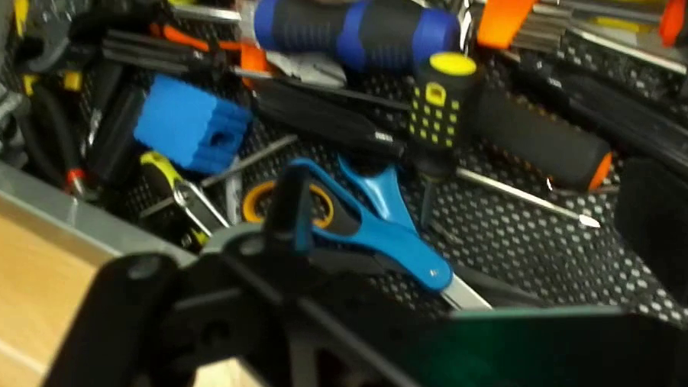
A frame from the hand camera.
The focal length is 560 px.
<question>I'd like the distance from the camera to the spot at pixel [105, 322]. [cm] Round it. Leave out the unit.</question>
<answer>9</answer>
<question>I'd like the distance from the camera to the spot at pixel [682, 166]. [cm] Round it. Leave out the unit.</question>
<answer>28</answer>
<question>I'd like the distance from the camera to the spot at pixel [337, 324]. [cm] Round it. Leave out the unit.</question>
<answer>9</answer>
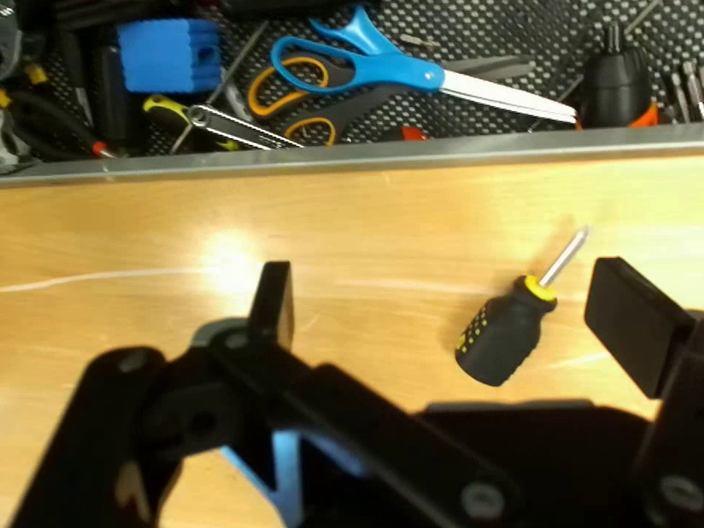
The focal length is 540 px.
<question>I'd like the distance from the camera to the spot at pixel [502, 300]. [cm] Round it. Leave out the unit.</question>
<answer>30</answer>
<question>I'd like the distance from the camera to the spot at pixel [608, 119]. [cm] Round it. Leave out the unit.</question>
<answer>33</answer>
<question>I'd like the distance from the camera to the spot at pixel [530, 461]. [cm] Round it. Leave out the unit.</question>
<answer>8</answer>
